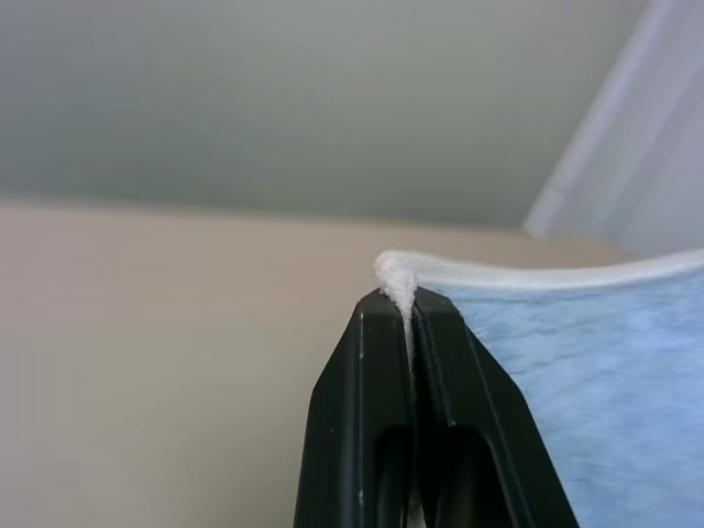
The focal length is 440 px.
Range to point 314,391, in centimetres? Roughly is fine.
7 centimetres.
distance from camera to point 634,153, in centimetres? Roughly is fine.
81 centimetres.
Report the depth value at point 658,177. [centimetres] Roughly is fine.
79 centimetres.
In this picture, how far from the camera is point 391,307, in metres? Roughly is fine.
0.08 metres.
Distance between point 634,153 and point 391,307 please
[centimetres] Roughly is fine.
92 centimetres.
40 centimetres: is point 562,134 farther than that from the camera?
Yes.
